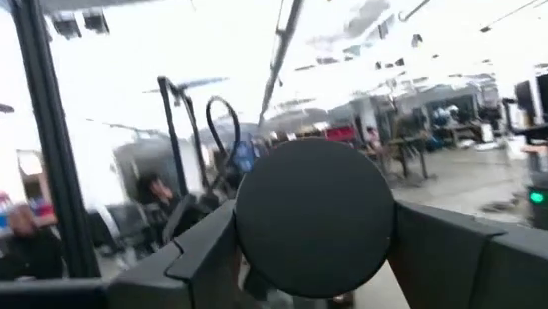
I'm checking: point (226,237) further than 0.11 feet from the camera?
yes
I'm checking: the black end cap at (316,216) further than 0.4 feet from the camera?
no
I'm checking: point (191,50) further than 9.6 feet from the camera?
yes
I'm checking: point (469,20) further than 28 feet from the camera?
no
